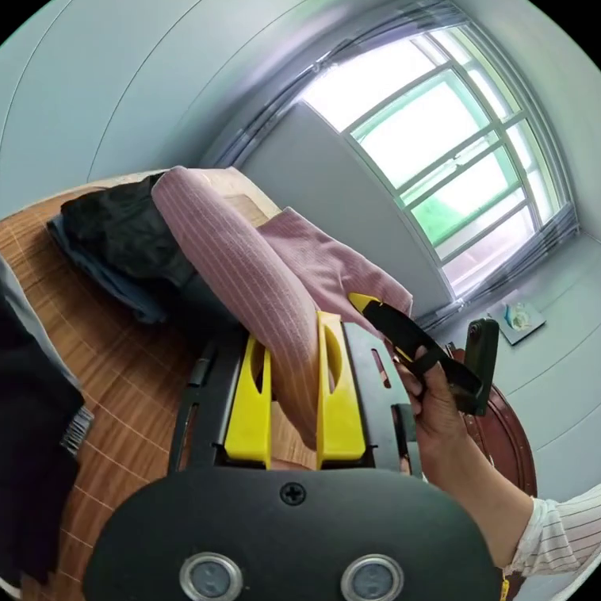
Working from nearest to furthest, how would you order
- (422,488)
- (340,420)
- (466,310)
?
(422,488)
(340,420)
(466,310)

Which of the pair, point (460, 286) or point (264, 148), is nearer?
point (264, 148)

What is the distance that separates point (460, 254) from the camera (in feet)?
7.716

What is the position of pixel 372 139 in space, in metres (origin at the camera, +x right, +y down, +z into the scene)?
(0.756, -1.689, 1.966)

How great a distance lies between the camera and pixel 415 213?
88.99 inches

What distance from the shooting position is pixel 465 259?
243.4cm

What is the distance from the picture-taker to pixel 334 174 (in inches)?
82.71

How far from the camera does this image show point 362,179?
2090 millimetres

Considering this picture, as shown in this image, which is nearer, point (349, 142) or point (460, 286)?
point (349, 142)

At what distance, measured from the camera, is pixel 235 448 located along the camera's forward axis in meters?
0.057

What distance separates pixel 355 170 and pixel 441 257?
143.1 centimetres

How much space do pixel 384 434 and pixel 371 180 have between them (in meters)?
2.496

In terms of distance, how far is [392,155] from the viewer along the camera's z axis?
78.99 inches

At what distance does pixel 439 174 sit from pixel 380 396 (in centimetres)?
278.3

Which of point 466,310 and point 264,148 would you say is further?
point 466,310

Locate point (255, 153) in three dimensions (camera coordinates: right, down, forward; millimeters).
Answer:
(-451, -1558, 2069)

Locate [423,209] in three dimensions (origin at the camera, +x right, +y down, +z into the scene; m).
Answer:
(1.387, -1.042, 2.225)

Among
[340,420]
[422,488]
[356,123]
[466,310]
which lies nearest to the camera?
[422,488]

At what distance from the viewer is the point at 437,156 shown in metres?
1.874

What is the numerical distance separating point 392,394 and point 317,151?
8.114ft

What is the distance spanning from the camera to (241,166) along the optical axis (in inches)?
84.35

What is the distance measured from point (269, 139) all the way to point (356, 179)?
3.226ft

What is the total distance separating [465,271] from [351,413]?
329.3cm
